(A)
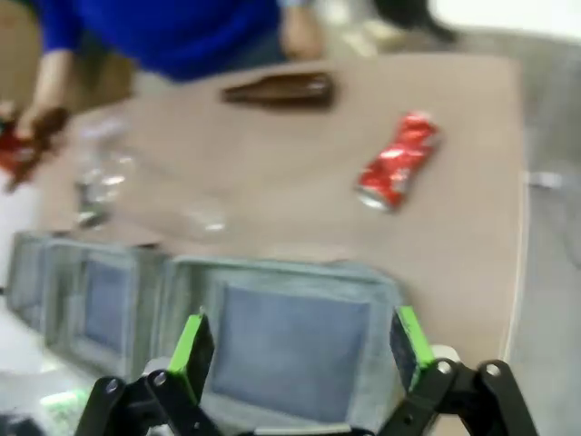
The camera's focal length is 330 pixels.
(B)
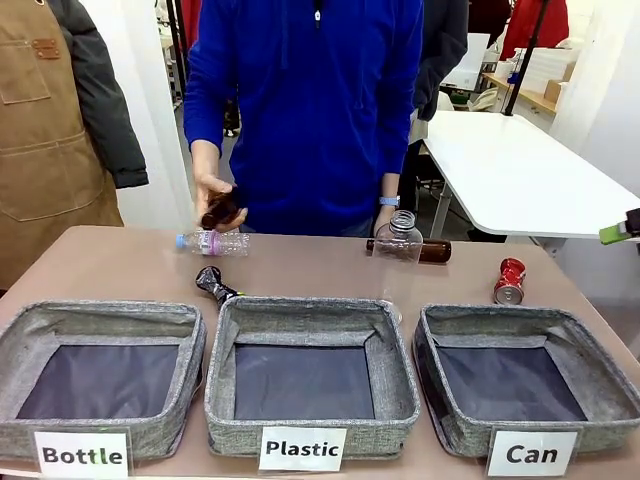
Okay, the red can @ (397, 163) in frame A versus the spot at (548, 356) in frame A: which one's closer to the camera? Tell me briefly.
Closer: the red can @ (397, 163) in frame A
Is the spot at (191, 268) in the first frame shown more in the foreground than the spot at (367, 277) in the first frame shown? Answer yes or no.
No.
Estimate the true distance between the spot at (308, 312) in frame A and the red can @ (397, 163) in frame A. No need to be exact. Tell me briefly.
Approximately 21 cm.
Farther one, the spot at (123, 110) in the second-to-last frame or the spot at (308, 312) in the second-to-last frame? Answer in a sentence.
The more distant is the spot at (123, 110) in the second-to-last frame.
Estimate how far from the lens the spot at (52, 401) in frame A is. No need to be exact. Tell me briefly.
About 65 cm.
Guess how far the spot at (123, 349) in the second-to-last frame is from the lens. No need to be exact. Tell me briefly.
Maybe 48 cm.
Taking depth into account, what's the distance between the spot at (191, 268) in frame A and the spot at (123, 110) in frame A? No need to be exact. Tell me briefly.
52 cm or so.
